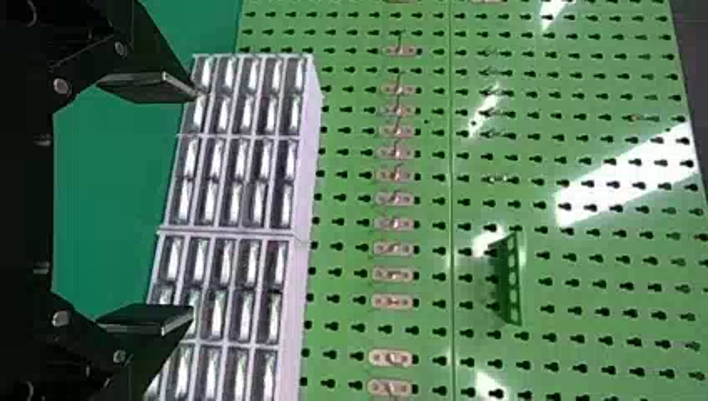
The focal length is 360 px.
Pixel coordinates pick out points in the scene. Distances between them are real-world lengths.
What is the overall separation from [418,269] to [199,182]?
422 millimetres

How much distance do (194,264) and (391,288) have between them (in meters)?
0.349

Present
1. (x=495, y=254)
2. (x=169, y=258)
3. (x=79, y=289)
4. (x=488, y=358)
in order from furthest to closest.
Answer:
(x=495, y=254)
(x=488, y=358)
(x=169, y=258)
(x=79, y=289)

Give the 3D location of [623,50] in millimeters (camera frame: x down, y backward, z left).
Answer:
(-339, -791, -594)

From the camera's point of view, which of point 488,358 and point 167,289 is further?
point 488,358

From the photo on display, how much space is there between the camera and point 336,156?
0.761 m

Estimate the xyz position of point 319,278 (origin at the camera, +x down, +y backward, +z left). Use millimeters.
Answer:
(144, -697, 69)

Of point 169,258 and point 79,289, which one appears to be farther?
point 169,258

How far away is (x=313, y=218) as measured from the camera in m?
0.732

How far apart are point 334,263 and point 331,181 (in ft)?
0.552

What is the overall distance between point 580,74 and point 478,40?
0.233 metres

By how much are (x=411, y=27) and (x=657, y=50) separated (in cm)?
54.2

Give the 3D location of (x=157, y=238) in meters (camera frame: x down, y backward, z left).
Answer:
(0.055, -0.575, 0.317)

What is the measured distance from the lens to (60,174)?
399mm

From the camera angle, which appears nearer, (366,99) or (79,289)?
(79,289)

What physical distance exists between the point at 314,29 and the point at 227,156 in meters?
0.424

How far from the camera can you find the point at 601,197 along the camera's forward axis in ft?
2.327

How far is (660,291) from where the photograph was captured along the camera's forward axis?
66.2cm

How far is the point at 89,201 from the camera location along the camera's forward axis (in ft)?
1.436

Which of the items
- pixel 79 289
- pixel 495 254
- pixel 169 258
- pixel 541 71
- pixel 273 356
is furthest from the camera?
pixel 541 71

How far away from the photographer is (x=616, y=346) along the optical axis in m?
0.640

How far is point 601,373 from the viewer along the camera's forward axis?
0.629 m

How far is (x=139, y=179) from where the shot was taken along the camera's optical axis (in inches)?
20.88
